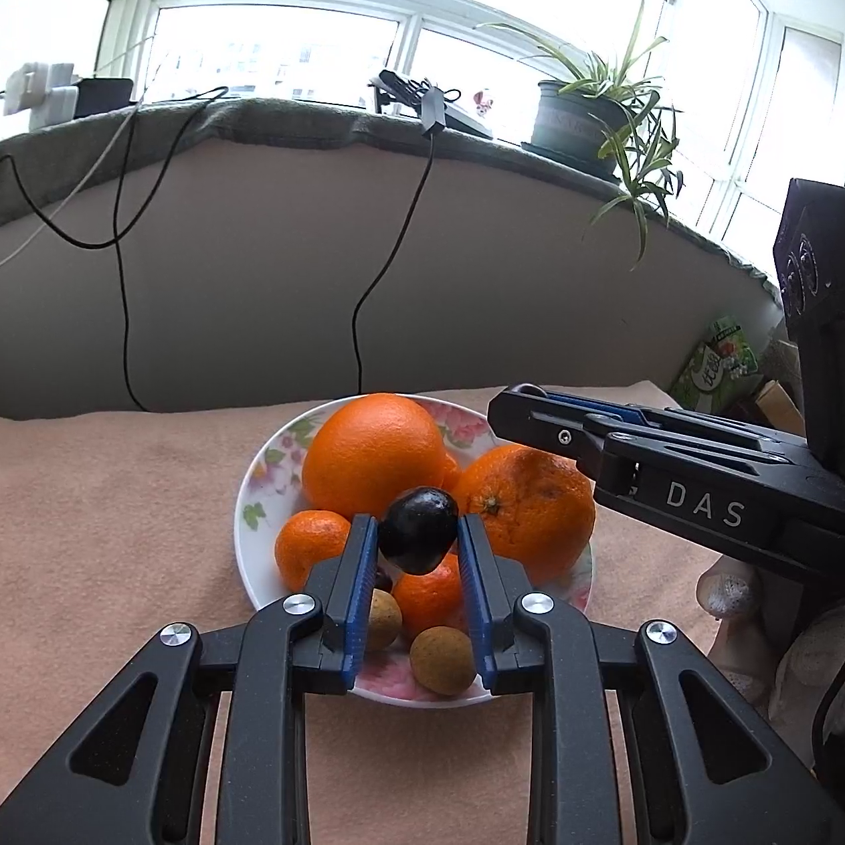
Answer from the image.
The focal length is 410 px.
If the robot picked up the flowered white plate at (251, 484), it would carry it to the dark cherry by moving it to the right in the frame.
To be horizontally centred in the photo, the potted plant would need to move left.
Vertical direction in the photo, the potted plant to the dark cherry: down.
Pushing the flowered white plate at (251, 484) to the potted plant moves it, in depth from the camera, farther
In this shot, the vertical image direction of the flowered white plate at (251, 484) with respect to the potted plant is down.
